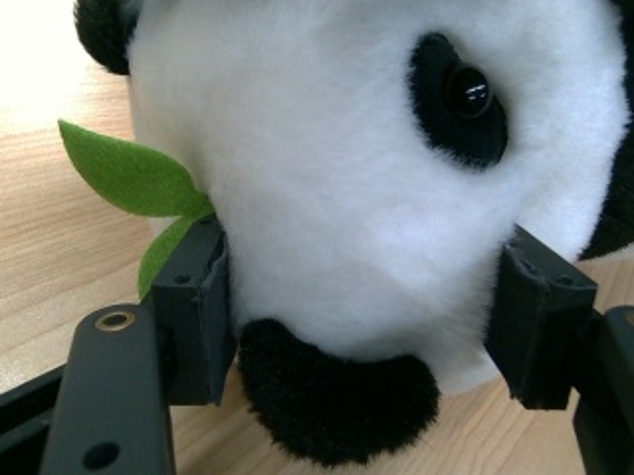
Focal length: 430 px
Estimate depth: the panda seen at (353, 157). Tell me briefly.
Looking through the camera, the panda seen at (353, 157) is about 8.5 centimetres away.
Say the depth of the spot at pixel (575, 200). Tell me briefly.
The range from the camera to the spot at pixel (575, 200) is 9.9 centimetres.
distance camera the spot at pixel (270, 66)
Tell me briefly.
The spot at pixel (270, 66) has a depth from the camera of 8.4 centimetres.
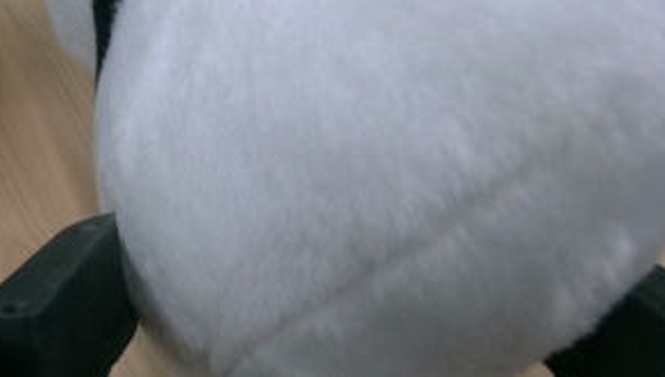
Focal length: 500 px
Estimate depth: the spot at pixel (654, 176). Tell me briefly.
Looking through the camera, the spot at pixel (654, 176) is about 7.5 centimetres away.
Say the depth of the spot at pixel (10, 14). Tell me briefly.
The range from the camera to the spot at pixel (10, 14) is 31.9 centimetres.
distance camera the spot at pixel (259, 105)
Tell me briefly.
The spot at pixel (259, 105) has a depth from the camera of 8.3 centimetres.
